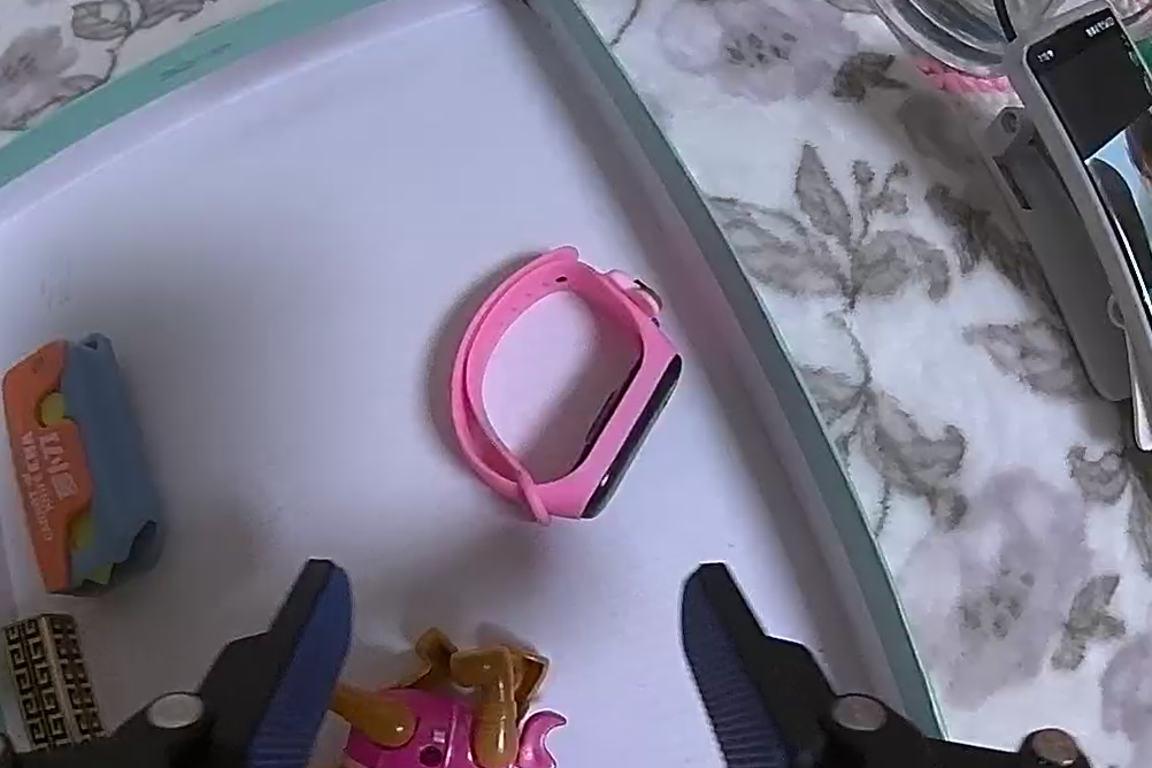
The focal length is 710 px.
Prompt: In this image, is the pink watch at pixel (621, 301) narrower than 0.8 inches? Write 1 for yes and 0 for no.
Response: 0

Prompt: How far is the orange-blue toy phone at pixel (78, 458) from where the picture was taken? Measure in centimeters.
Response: 16.2

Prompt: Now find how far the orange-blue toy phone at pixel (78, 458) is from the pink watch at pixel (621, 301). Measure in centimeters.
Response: 14.6

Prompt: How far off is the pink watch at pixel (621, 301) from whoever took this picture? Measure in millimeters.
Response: 169

